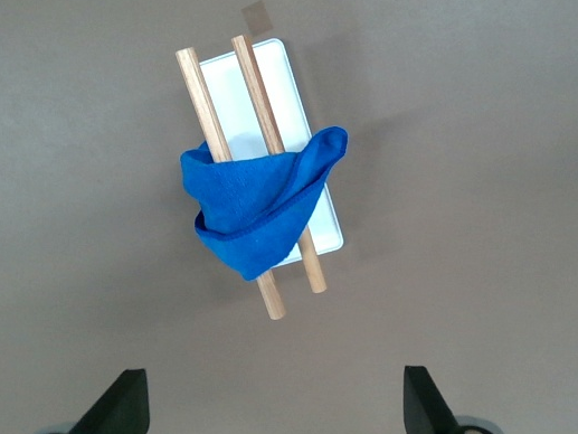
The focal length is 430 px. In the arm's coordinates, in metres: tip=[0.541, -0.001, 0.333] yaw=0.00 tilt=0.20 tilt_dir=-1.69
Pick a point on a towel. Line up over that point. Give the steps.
Towel: pixel (258, 201)
Spot straight below the gripper: (298, 216)
Gap right in the picture ≈ -0.033 m
Gap up in the picture ≈ 0.014 m
Picture right, in the arm's axes = (cos(yaw), sin(yaw)) = (cos(0.00), sin(0.00)) = (1.000, 0.000)
Picture up, in the arm's axes = (-sin(yaw), cos(yaw)) = (0.000, 1.000)
Move = gap right × picture right + gap up × picture up = -0.033 × (1.000, 0.000) + 0.014 × (0.000, 1.000) = (-0.033, 0.014) m
New position = tip + move = (0.541, -0.001) + (-0.033, 0.014) = (0.508, 0.013) m
Distance to move = √((-0.033)² + 0.014²) = 0.036 m
Lined up before the move (within 0.02 m)? 0.036 ≥ 0.02, so no
